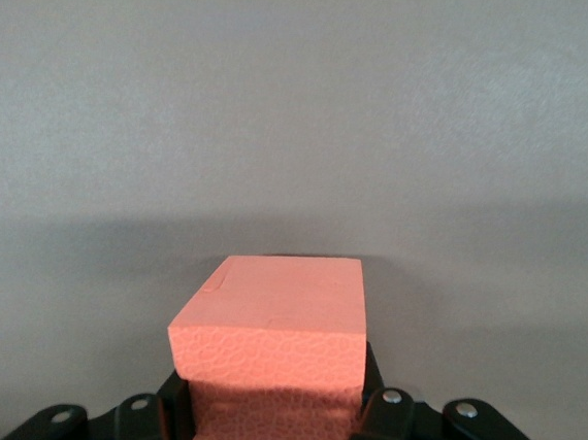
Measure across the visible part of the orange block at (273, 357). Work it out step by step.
Actual size: about 5.9 cm
Edge pixels: (173, 357), (364, 357)
Size in pixels = 364 - 173 = 191 px
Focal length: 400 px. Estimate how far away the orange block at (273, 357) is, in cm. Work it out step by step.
Distance from the camera = focal length * actual size / size in pixels = 400 * 5.9 / 191 = 12.4 cm
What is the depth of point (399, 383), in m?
0.202
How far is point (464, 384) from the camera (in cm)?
19.9
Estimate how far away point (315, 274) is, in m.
0.158
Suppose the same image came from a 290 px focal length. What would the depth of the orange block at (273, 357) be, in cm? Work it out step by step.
Distance from the camera = focal length * actual size / size in pixels = 290 * 5.9 / 191 = 9.0 cm
